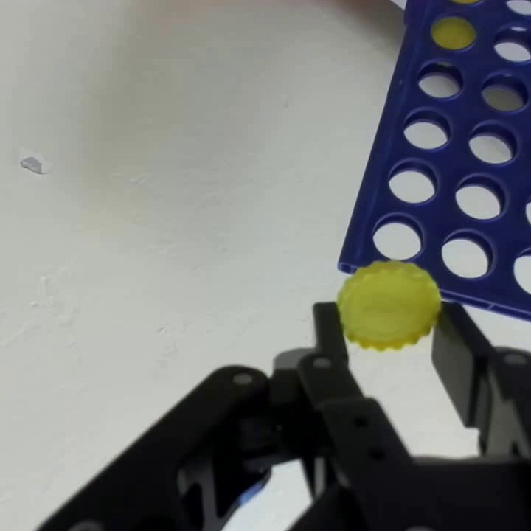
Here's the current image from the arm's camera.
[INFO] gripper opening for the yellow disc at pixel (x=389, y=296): 3.0 cm
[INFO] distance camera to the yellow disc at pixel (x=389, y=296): 15.7 cm
